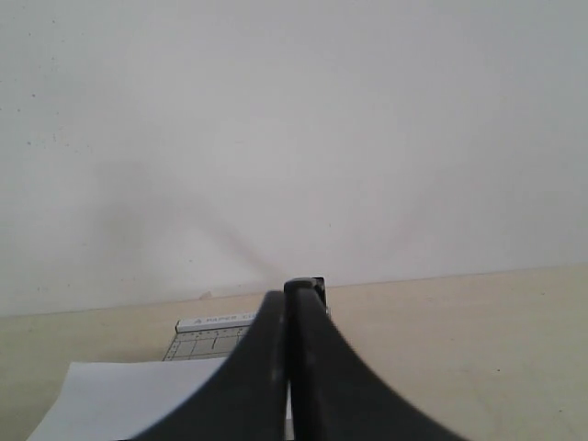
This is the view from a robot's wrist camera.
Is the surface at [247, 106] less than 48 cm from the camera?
no
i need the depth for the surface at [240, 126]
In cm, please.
roughly 62.6 cm
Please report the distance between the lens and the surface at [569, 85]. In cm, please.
roughly 57.8 cm
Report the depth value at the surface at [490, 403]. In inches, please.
roughly 16.7 in
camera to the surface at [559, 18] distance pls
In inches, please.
roughly 21.8 in
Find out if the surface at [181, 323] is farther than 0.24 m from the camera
yes
